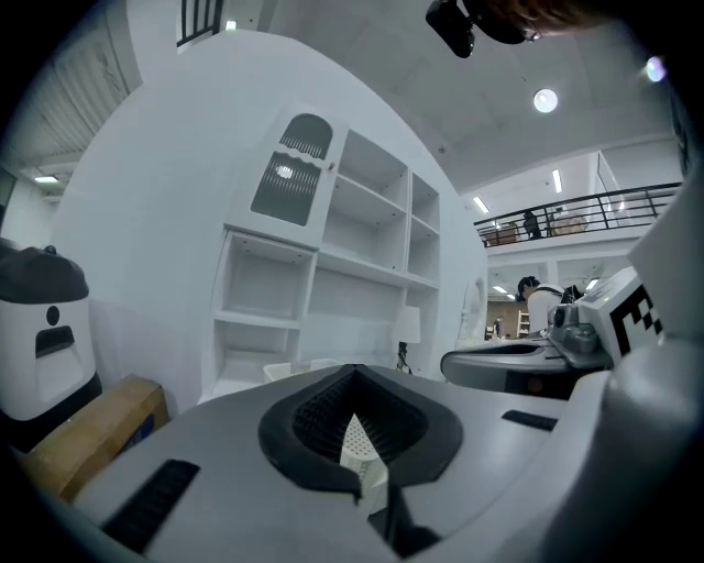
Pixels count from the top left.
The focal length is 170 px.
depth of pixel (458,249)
I'd say 147 cm.
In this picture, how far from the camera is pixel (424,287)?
Roughly 89 cm.
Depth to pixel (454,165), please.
372 cm or so.
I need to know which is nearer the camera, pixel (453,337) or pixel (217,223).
That would be pixel (217,223).
